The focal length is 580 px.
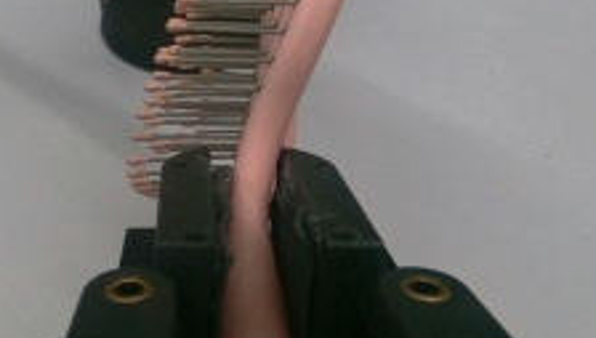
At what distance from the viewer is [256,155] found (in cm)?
9.4

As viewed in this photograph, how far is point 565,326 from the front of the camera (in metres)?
0.198

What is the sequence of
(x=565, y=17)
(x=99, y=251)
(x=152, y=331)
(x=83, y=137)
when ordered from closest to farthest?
(x=152, y=331)
(x=99, y=251)
(x=83, y=137)
(x=565, y=17)

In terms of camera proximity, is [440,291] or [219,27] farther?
[219,27]

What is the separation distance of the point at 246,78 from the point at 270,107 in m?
0.014

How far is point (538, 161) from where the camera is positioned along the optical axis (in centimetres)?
24.6

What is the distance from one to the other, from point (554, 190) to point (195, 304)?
7.73 inches

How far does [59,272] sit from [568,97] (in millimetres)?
224

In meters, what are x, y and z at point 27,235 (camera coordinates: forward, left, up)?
(0.192, 0.095, -0.024)

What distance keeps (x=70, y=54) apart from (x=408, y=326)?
9.35 inches

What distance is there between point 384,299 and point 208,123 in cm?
5.1

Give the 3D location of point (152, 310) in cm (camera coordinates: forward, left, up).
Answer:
(6.2, 1.6, -1.6)

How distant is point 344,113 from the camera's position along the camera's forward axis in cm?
25.3

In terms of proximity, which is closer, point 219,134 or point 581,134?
point 219,134

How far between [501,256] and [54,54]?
0.675 feet

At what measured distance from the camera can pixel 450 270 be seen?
0.677 feet

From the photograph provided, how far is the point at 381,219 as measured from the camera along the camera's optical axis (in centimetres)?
21.8

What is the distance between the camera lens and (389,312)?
0.225 ft

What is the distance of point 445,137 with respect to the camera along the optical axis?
0.249m

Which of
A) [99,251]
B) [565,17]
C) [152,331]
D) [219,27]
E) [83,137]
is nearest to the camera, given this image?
[152,331]

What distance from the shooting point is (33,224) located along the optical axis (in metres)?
0.195

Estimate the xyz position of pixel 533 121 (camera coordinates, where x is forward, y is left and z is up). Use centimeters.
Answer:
(26.1, -9.6, 2.0)

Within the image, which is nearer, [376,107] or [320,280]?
[320,280]
